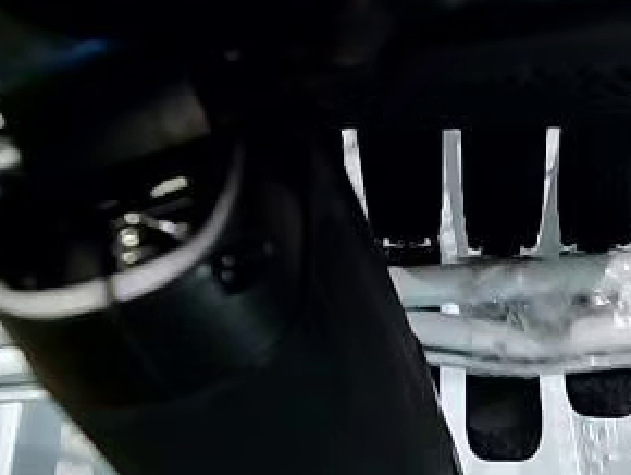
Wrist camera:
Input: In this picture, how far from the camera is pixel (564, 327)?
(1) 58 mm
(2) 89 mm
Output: 2
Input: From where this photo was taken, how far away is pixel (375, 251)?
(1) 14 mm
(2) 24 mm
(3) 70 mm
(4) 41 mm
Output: 3
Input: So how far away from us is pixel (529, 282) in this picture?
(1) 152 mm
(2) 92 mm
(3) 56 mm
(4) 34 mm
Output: 2
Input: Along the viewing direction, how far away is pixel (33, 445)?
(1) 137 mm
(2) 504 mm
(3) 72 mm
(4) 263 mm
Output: 4
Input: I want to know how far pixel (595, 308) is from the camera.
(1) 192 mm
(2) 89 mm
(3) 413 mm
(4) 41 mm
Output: 2
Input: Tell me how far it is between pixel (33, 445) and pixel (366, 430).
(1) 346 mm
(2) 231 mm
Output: 2
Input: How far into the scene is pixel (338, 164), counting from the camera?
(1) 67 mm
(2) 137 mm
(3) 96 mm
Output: 1
